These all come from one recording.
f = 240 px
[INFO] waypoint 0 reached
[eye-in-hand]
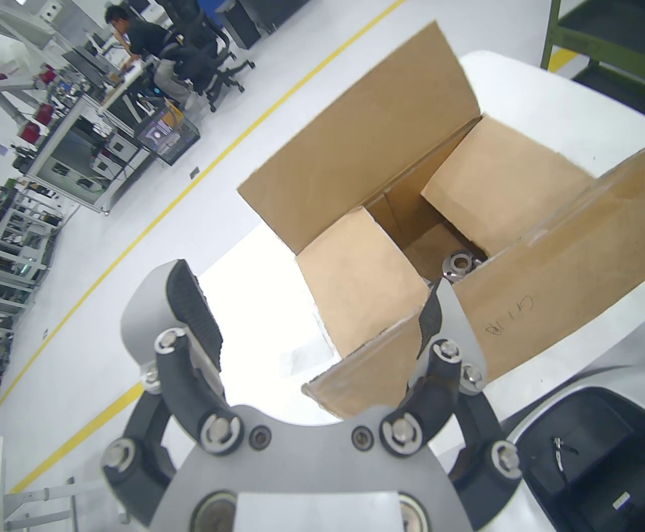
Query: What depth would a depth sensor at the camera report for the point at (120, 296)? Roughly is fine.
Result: 206 cm
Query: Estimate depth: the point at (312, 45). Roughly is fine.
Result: 213 cm
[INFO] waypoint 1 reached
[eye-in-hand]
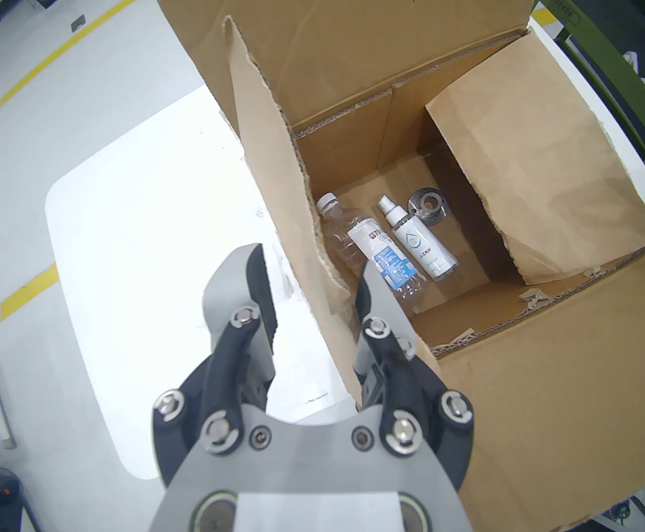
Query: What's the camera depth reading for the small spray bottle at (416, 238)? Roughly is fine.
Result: 31 cm
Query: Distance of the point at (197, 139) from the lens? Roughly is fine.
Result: 42 cm
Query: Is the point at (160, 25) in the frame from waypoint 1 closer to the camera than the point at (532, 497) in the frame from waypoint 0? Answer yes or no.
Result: no
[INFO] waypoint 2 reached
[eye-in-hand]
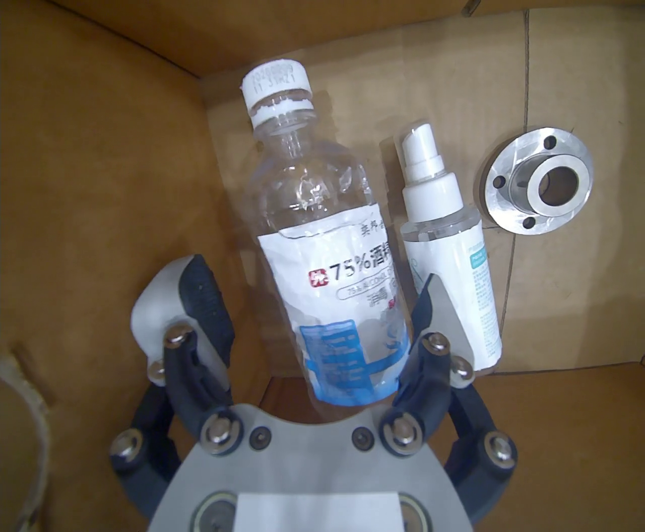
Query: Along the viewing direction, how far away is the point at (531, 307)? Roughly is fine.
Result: 15 cm
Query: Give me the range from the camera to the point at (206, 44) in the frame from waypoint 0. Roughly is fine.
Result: 214 cm
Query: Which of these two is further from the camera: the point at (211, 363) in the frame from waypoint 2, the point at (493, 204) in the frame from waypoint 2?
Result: the point at (493, 204) in the frame from waypoint 2
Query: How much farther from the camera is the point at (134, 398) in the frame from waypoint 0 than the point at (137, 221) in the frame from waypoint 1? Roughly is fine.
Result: 111 cm
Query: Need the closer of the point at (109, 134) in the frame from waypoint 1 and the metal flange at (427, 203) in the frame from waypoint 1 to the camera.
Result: the metal flange at (427, 203) in the frame from waypoint 1
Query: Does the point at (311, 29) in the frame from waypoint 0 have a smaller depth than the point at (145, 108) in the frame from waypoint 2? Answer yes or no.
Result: no
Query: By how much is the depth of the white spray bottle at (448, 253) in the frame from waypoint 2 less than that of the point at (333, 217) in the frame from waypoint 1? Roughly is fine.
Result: 20 cm
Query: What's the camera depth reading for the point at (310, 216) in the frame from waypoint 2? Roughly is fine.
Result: 9 cm
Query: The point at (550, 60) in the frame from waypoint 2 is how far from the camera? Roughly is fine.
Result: 11 cm
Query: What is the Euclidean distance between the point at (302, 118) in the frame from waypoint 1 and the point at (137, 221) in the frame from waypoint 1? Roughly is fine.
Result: 36 cm
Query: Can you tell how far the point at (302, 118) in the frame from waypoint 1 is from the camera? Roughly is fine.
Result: 22 cm
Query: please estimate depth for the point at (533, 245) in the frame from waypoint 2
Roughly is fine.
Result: 14 cm
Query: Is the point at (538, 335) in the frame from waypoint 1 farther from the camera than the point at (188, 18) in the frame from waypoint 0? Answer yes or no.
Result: no
